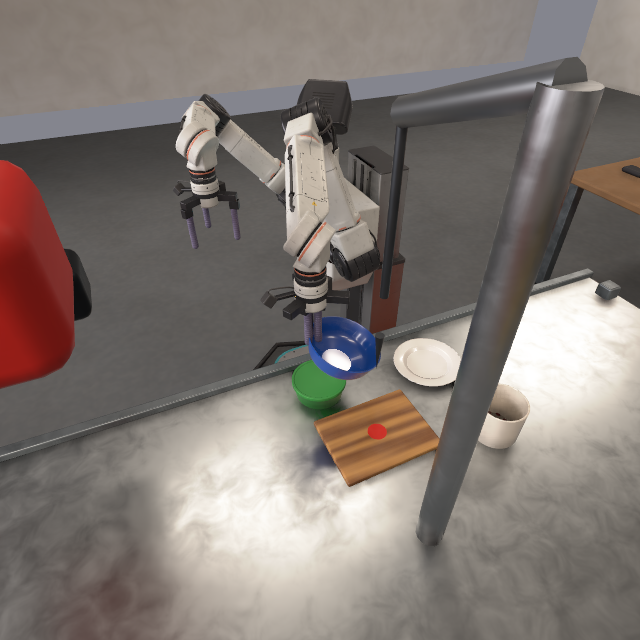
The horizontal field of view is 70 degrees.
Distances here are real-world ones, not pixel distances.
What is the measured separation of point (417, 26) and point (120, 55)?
15.172 ft

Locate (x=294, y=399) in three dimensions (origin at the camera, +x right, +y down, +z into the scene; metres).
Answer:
(-0.063, 0.198, 1.124)

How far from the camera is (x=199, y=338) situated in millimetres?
2530

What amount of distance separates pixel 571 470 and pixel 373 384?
18.57 inches

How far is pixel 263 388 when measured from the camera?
3.780 feet

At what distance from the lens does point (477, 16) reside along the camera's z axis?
301.85 inches

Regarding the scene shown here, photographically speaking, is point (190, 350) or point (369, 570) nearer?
point (369, 570)

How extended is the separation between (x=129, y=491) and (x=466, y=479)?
704mm

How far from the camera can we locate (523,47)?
8371 mm

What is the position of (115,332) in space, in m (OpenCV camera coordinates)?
(-1.164, 0.071, 2.573)

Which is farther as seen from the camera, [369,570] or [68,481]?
[68,481]

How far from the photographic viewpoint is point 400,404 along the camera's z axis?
42.98 inches

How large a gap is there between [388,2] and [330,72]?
1315 millimetres

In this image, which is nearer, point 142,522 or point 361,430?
point 142,522

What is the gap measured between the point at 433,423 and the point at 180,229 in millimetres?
2947

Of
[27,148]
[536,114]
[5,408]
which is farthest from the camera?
[27,148]

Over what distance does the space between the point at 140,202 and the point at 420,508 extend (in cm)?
371.9

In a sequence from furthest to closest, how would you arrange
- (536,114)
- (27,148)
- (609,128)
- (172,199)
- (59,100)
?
(59,100)
(609,128)
(27,148)
(172,199)
(536,114)

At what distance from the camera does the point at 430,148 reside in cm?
487.4

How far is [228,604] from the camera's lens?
0.774 metres

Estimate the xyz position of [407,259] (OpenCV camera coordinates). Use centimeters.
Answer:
(61.0, -42.2, 315.4)

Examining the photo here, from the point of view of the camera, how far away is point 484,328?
516 mm

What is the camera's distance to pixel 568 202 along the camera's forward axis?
2546 millimetres
